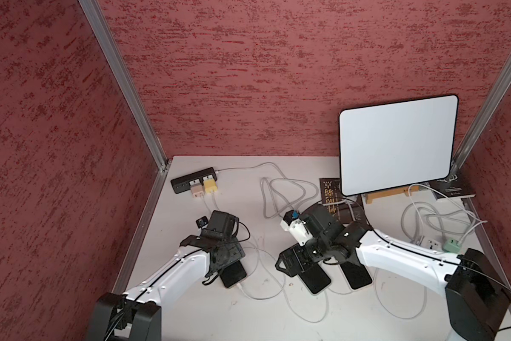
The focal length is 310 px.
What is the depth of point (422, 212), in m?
1.092
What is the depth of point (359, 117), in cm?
94.4
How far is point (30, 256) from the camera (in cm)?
65.0
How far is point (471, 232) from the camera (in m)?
1.025
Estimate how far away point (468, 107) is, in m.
1.081
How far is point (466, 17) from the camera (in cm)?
84.8
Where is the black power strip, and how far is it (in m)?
(181, 184), 1.118 m
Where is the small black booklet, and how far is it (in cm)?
(456, 186), 115.1 cm
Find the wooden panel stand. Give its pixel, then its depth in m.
(406, 190), 1.077 m
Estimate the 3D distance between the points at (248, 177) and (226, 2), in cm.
57.0
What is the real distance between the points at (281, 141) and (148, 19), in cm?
56.5
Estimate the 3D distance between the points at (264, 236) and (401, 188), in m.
0.503
